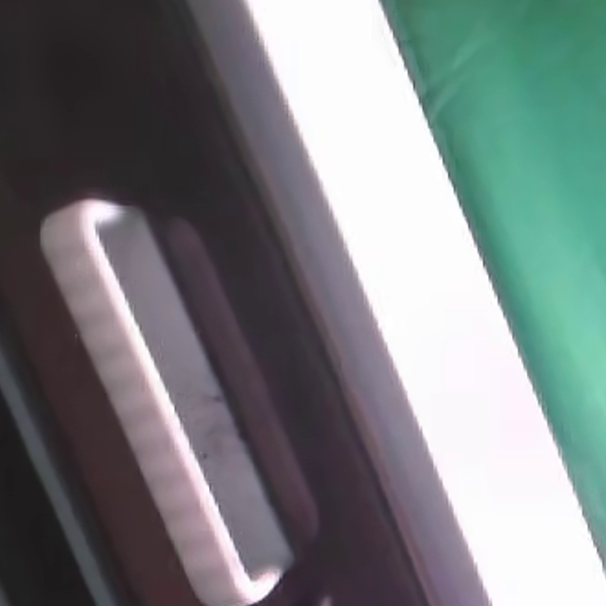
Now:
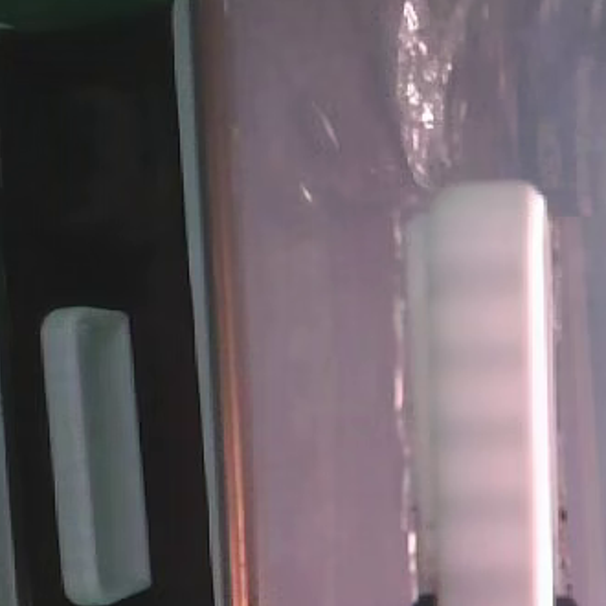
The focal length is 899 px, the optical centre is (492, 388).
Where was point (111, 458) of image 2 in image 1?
out of view
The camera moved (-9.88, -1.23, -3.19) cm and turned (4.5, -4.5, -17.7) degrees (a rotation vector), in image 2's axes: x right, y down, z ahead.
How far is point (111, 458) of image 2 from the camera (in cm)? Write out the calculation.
In image 1: out of view, so can't triangulate
Estimated depth ≈ 30.6 cm
